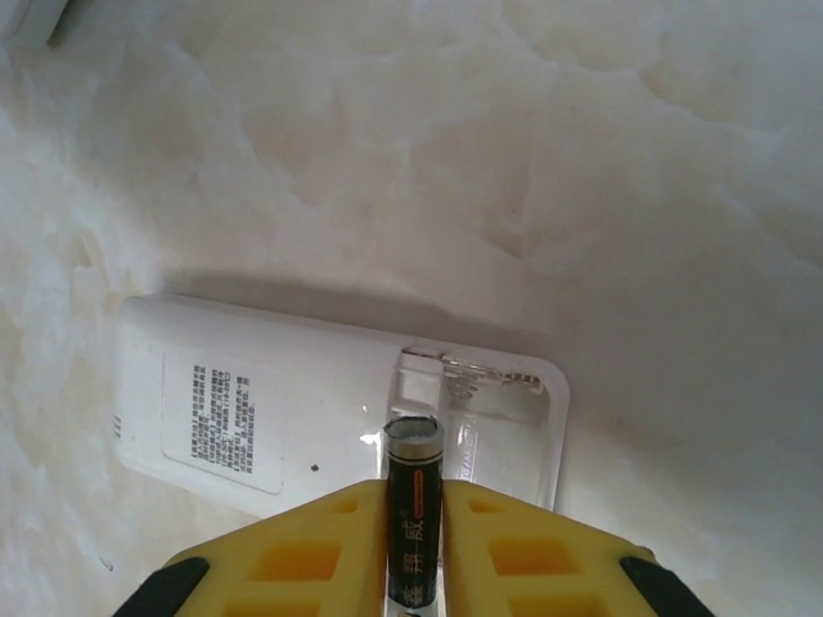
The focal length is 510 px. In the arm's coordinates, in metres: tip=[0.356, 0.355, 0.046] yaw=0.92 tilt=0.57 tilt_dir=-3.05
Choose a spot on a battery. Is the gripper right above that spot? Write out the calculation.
Battery: at (414, 450)
Where the gripper would land: (415, 505)
Error right in the picture ≈ 0.005 m
Error up in the picture ≈ 0.014 m
Picture right, in the arm's axes = (cos(yaw), sin(yaw)) = (cos(0.92), sin(0.92)) = (0.606, 0.796)
Picture up, in the arm's axes = (-sin(yaw), cos(yaw)) = (-0.796, 0.606)
Move = error right * picture right + error up * picture up = 0.005 * (0.606, 0.796) + 0.014 * (-0.796, 0.606) = (-0.008, 0.012) m
Target = tip + move = (0.356, 0.355) + (-0.008, 0.012) = (0.348, 0.367) m
Length of the move = sqrt((-0.008)^2 + 0.012^2) = 0.014 m
Lined up (within 0.02 m)? 0.014 < 0.02, so yes
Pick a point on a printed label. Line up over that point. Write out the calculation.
Printed label: at (221, 414)
Where the gripper would land: (415, 505)
Error right in the picture ≈ -0.061 m
Error up in the picture ≈ 0.008 m
Picture right, in the arm's axes = (cos(yaw), sin(yaw)) = (cos(0.92), sin(0.92)) = (0.606, 0.796)
Picture up, in the arm's axes = (-sin(yaw), cos(yaw)) = (-0.796, 0.606)
Move = error right * picture right + error up * picture up = -0.061 * (0.606, 0.796) + 0.008 * (-0.796, 0.606) = (-0.043, -0.044) m
Target = tip + move = (0.356, 0.355) + (-0.043, -0.044) = (0.313, 0.311) m
Length of the move = sqrt((-0.043)^2 + (-0.044)^2) = 0.062 m
Lined up before moving (within 0.02 m)? 0.062 >= 0.02, so no
